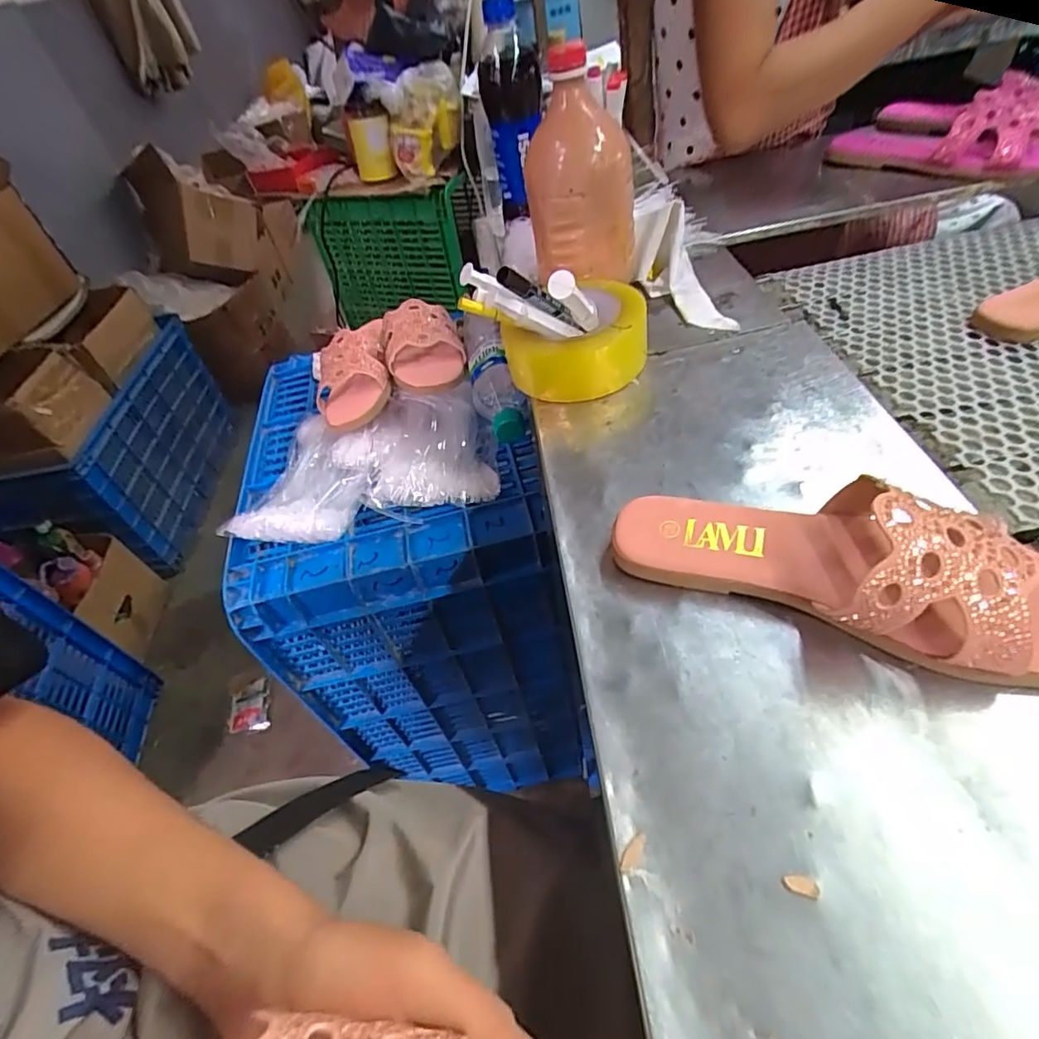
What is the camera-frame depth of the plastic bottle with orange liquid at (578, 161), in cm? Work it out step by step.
Edge pixels: (580, 41), (580, 281)
Physical size parallel to the image plane ≈ 20.7 cm
Size in the image = 281 − 41 = 240 px
Focal length ≈ 560 px
Depth = focal length × physical size ÷ size in the image = 560 × 20.7 ÷ 240 = 48.3 cm
